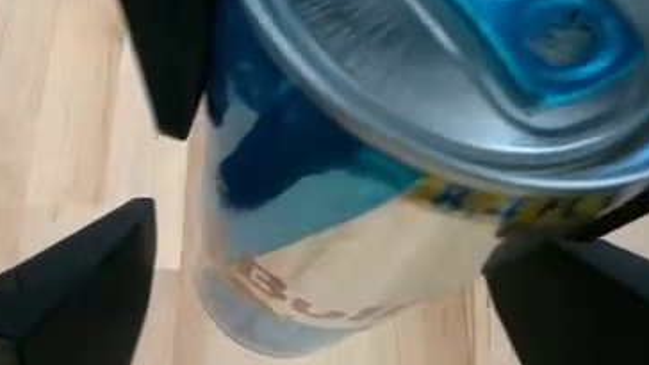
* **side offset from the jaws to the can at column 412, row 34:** right 0.003 m
